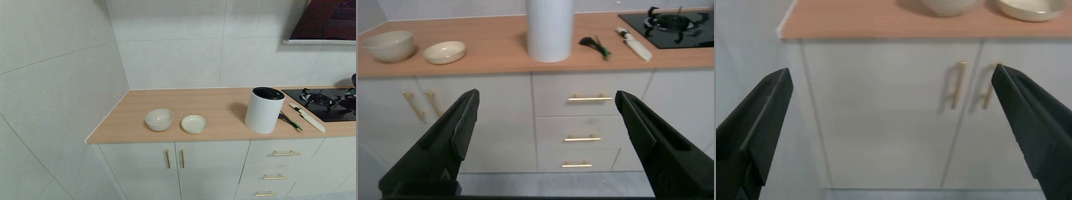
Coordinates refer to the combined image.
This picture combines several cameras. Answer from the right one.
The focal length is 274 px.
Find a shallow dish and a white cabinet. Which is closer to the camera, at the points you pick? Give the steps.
Shallow dish: pixel (1029, 2), depth ≈ 64.2 cm
White cabinet: pixel (891, 109), depth ≈ 71.5 cm
Comparison: 64.2 < 71.5
Answer: shallow dish
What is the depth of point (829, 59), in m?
0.599
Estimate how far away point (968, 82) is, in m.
0.658
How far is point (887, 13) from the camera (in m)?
0.593
